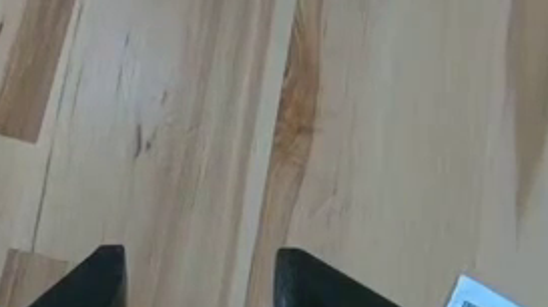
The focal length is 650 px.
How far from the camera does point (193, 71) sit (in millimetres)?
255

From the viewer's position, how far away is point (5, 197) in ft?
0.726

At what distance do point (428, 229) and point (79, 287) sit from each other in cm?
20.3

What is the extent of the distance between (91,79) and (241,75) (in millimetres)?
59

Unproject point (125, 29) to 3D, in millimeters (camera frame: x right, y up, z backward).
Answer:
(-59, 49, -251)

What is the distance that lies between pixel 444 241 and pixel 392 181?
30 millimetres

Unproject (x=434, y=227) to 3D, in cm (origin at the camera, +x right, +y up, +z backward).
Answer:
(6.1, -2.9, -26.9)

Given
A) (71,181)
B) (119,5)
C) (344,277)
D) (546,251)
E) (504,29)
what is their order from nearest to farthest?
1. (344,277)
2. (71,181)
3. (119,5)
4. (546,251)
5. (504,29)

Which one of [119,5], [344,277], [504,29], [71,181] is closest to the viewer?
[344,277]

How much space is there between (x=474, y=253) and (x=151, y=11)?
15.9 cm

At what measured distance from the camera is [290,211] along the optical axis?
0.829ft

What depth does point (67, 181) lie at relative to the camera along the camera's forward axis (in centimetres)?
22.9

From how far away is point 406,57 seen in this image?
0.285 meters

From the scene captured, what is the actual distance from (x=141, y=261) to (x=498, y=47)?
0.178 m

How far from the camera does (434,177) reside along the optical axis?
0.274 metres

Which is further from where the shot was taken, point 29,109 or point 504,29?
point 504,29

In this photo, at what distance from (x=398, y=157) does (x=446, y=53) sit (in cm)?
5.3

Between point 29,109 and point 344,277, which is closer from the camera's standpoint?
point 344,277

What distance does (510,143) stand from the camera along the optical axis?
289 millimetres

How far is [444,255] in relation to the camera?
0.875 ft

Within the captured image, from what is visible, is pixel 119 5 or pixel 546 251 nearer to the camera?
pixel 119 5

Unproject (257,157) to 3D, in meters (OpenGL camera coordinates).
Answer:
(-0.007, -0.002, -0.254)

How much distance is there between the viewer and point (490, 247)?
27.4 cm
